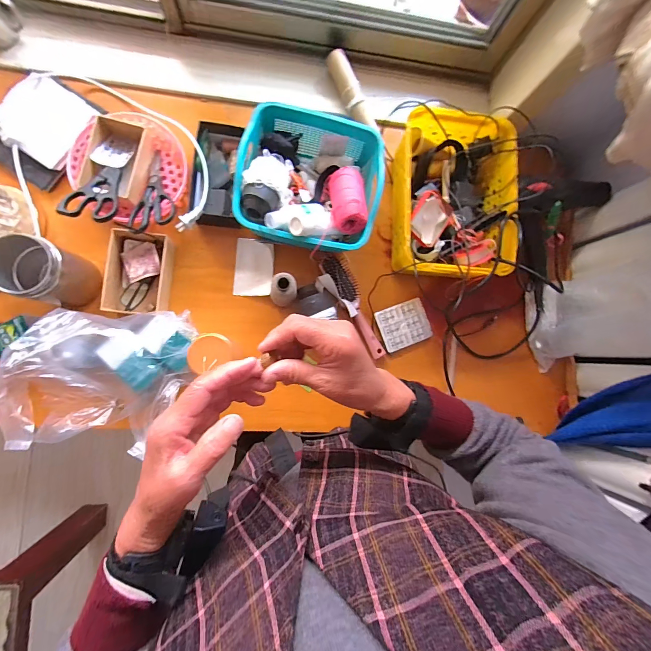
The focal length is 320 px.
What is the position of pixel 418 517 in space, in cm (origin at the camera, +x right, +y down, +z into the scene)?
(7.1, 14.7, 24.5)

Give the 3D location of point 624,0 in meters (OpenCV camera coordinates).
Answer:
(0.370, -0.402, 0.395)

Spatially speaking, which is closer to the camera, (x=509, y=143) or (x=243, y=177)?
(x=243, y=177)

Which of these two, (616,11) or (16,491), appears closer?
(616,11)

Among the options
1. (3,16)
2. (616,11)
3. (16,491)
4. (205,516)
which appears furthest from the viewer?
(16,491)

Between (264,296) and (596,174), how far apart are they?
2.394ft

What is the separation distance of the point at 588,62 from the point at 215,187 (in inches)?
25.73

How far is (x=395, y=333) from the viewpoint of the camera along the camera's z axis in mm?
647

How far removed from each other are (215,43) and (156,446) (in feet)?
2.754

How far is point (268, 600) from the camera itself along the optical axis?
22.0cm

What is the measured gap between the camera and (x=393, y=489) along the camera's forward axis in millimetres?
312

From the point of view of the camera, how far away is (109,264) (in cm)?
54.9

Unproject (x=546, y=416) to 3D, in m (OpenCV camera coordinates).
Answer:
(0.474, 0.194, 0.683)

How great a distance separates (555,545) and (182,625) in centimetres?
26.7

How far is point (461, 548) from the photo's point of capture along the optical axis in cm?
20.7

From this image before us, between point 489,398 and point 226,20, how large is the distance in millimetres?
974

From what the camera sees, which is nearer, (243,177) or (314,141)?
(243,177)

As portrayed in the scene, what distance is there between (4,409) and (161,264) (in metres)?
0.290

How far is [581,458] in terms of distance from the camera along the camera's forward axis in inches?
25.46

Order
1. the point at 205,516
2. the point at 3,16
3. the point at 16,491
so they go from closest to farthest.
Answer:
1. the point at 205,516
2. the point at 3,16
3. the point at 16,491

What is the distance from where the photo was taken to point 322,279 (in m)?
0.611

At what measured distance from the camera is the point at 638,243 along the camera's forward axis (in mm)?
604

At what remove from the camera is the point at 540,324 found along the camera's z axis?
663mm
